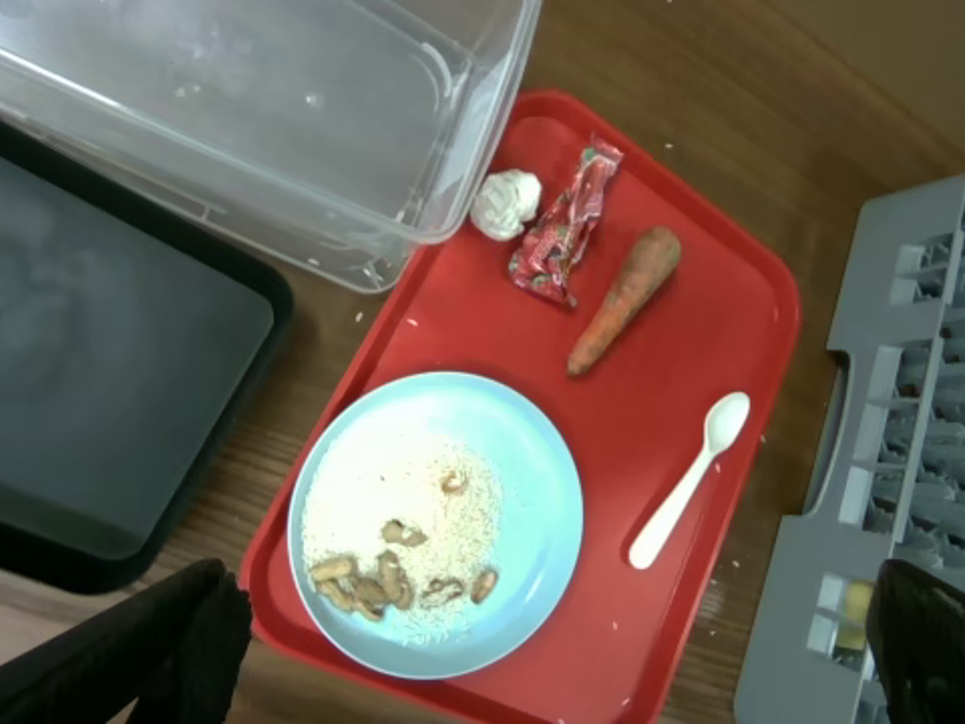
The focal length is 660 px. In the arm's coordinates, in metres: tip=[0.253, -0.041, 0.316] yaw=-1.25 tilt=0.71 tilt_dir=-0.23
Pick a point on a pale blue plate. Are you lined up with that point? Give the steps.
Pale blue plate: pixel (451, 403)
Spot straight below the gripper: (331, 482)
Error right in the image ≈ 0.070 m
Error up in the image ≈ 0.049 m
Image right, in the arm's axes = (cos(yaw), sin(yaw)) = (cos(-1.25), sin(-1.25)) = (0.315, -0.949)
Image up, in the arm's axes = (-sin(yaw), cos(yaw)) = (0.949, 0.315)
Move = error right · image right + error up · image up = 0.070 · (0.315, -0.949) + 0.049 · (0.949, 0.315) = (0.069, -0.051) m
New position = tip + move = (0.253, -0.041) + (0.069, -0.051) = (0.322, -0.092) m
Distance to move = √(0.069² + (-0.051)²) = 0.086 m
Lined up (within 0.02 m)? 0.086 ≥ 0.02, so no
